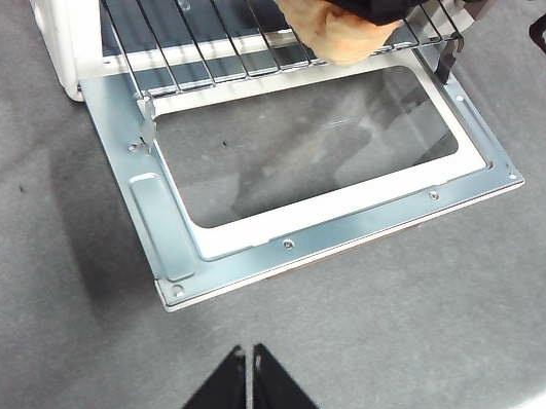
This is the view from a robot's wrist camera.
Could you estimate how far the bread at (341, 38) is from the fingertips of the gripper? Measure in meters.
Answer: ~0.223 metres
